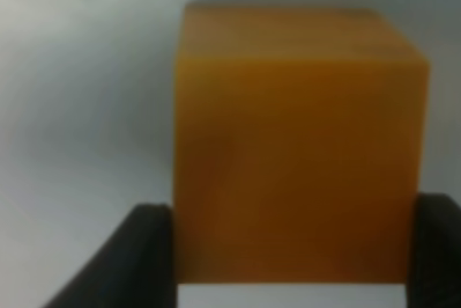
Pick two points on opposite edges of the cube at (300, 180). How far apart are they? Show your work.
Actual span ≈ 5.2 cm
Opposite edges: (299, 282), (302, 9)
Apparent span = √((302 - 299)² + (282 - 9)²) = 273 px
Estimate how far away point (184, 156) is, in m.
0.111
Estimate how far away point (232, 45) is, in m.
0.114
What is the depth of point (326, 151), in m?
0.112
